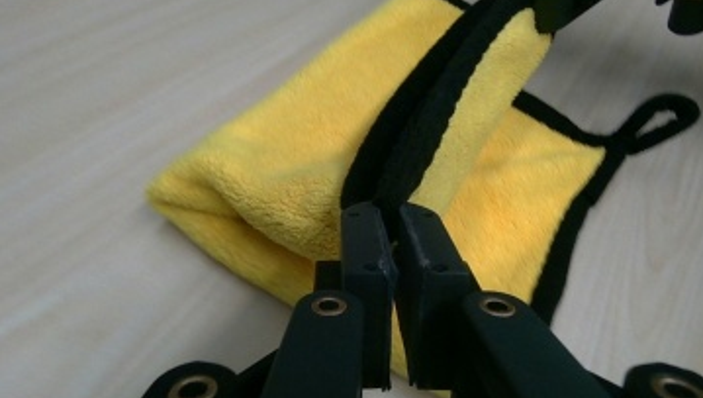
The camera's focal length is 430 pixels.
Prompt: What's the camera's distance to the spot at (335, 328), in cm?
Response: 6.6 cm.

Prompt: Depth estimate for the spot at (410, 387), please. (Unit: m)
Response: 0.154 m.

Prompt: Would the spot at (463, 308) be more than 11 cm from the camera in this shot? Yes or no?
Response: No.

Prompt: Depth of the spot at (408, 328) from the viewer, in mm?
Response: 85 mm.

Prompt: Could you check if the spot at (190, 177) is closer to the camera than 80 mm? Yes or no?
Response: No.

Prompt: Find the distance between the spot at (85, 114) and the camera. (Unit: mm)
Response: 194 mm.

